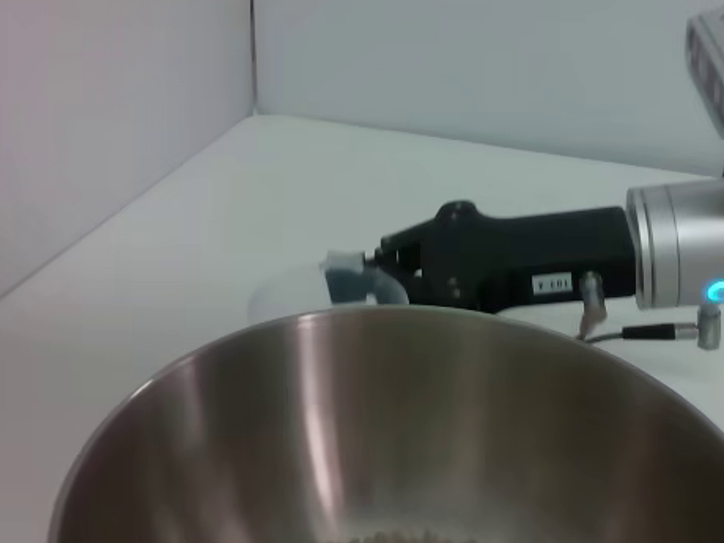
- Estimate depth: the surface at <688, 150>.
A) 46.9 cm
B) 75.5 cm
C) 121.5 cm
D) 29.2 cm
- B)
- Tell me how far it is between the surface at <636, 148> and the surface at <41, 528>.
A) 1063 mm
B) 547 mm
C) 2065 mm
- B)
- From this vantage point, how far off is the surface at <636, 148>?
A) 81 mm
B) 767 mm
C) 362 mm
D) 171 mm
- B)
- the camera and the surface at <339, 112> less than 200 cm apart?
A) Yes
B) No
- A)
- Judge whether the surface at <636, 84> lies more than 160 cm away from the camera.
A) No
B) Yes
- A)
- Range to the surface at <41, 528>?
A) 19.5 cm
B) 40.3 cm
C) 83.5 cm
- B)
